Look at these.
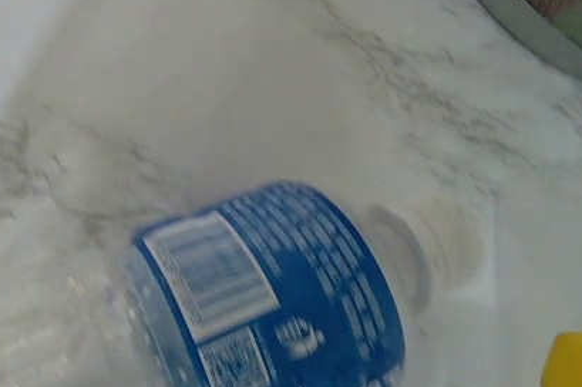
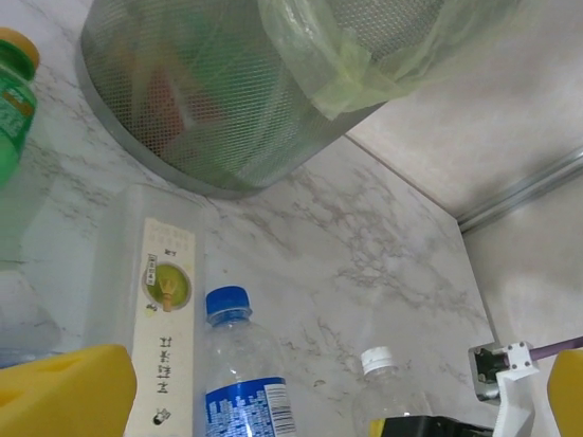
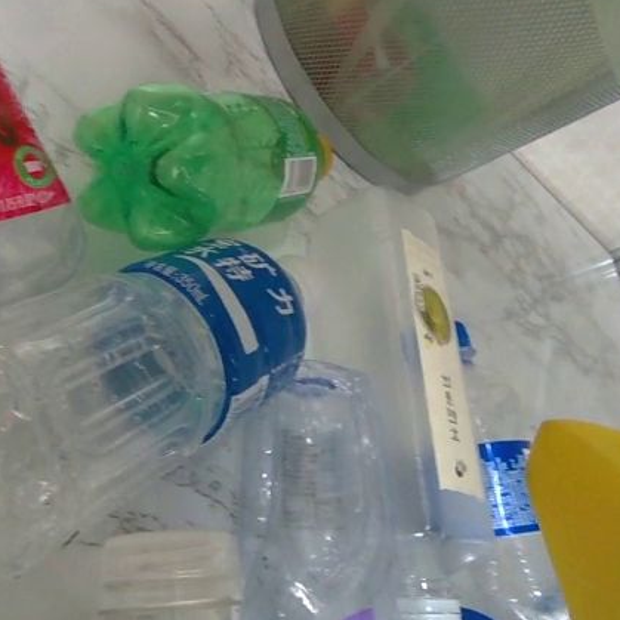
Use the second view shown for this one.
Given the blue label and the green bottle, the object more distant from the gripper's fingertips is the green bottle.
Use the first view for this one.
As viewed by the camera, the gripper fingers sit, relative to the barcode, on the right.
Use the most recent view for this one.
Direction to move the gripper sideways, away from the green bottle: right.
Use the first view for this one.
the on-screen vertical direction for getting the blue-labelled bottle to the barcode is up
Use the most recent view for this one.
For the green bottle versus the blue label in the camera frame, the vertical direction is up.
